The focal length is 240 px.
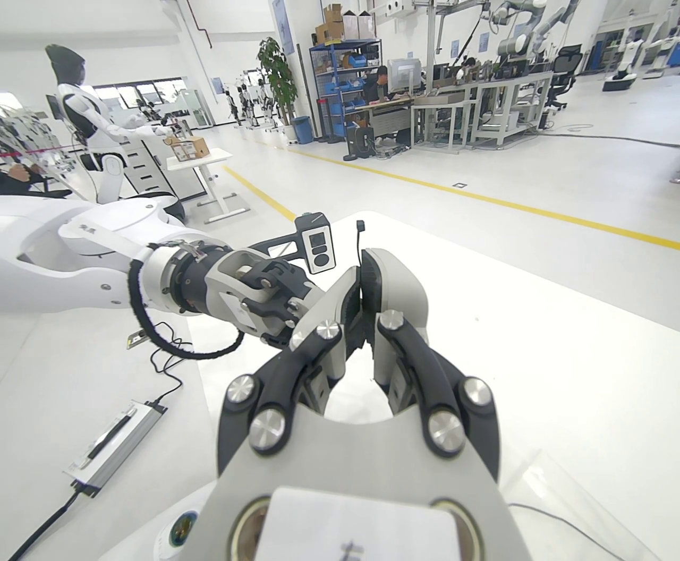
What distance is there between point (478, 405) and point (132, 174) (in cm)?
382.6

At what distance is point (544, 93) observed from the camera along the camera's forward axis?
357.6 cm

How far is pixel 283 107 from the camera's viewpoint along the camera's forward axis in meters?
4.939

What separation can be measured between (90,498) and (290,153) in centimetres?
487.7

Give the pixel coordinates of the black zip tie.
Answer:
(359,228)

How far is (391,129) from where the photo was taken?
391.3 cm

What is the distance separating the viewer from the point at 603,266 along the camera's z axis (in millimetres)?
1399

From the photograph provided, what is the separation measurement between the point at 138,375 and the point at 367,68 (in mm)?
5190

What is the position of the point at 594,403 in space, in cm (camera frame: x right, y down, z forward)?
(29.2, 17.6, 29.5)

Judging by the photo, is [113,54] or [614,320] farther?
[113,54]

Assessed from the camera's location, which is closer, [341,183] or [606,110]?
[341,183]

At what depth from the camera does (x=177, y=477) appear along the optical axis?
84.1 centimetres

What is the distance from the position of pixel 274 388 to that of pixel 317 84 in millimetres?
5624

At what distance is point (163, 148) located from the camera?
9.033 ft

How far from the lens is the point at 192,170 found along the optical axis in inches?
121.70

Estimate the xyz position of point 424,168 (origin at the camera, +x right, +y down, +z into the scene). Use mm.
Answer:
(853, -1252, 3138)

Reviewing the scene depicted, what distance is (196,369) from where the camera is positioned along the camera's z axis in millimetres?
1173

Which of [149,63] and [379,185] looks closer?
[379,185]
